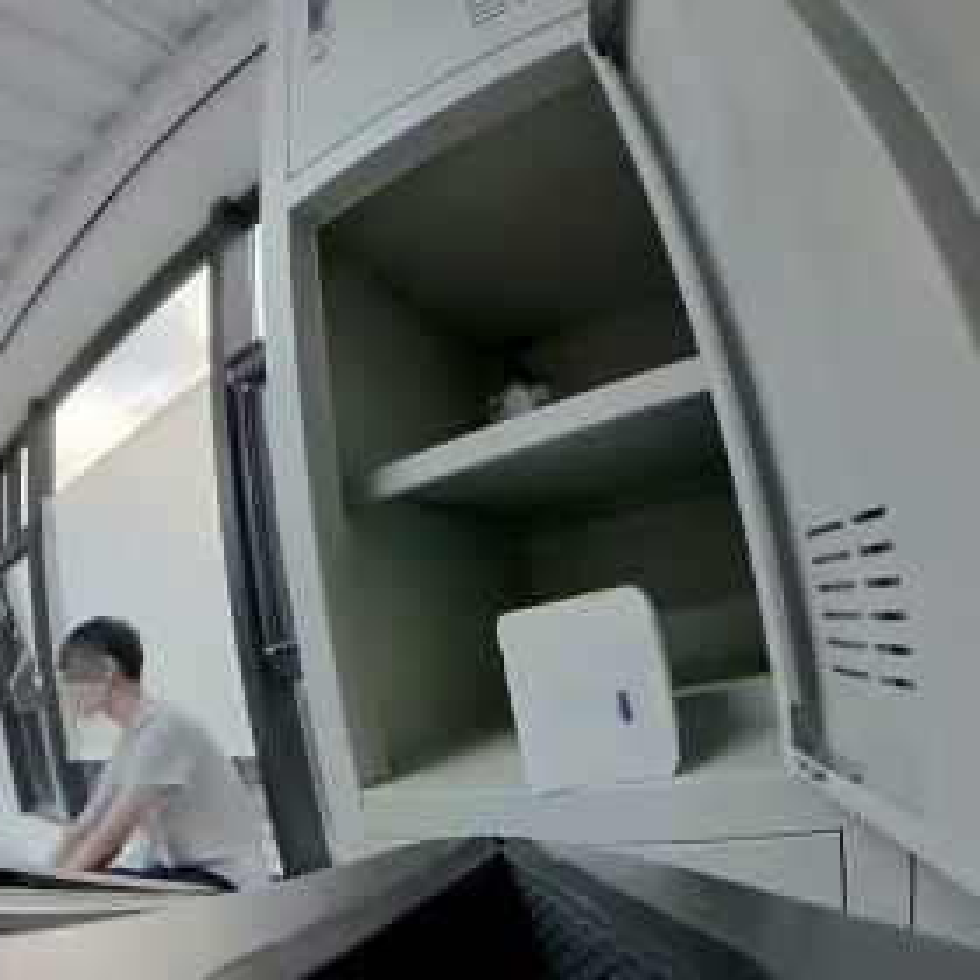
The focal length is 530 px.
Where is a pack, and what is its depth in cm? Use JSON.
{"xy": [593, 691], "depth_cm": 24.1}
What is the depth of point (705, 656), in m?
0.59
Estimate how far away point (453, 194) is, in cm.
35.2
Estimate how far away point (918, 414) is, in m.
0.10
